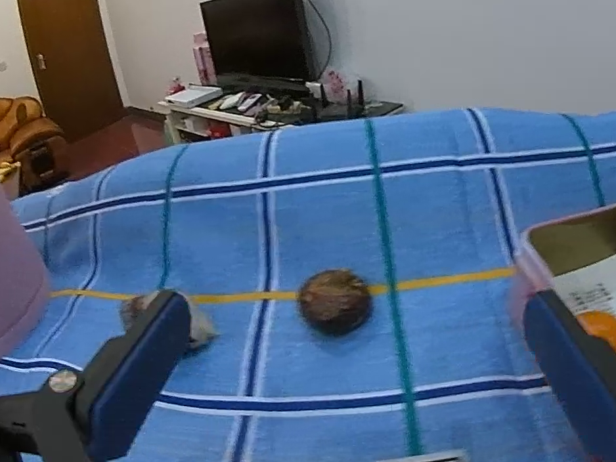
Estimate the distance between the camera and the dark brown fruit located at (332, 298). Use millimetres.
206 millimeters
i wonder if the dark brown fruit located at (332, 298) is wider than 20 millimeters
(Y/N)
Y
